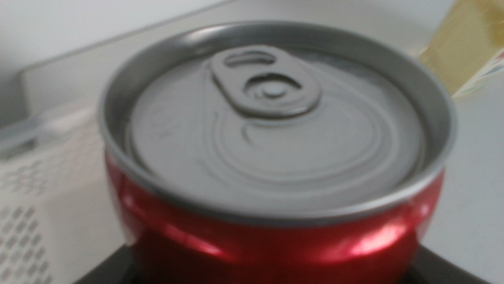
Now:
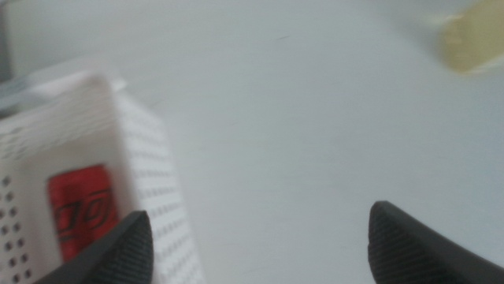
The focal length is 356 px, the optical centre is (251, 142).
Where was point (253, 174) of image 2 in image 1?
hidden
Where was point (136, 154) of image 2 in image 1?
hidden
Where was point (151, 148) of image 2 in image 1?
hidden
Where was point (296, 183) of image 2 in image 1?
hidden
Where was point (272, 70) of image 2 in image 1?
hidden
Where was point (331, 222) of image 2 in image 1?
hidden
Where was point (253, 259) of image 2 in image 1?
out of view
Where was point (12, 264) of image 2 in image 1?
out of view
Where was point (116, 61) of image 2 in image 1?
hidden
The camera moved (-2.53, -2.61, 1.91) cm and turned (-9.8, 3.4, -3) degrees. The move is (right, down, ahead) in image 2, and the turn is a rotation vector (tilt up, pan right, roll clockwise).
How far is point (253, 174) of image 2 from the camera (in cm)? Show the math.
Same point in image 1: hidden, so can't triangulate
Depth by eye ≈ 35.6 cm
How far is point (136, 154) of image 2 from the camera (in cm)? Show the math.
Same point in image 1: hidden, so can't triangulate
Depth by eye ≈ 25.3 cm
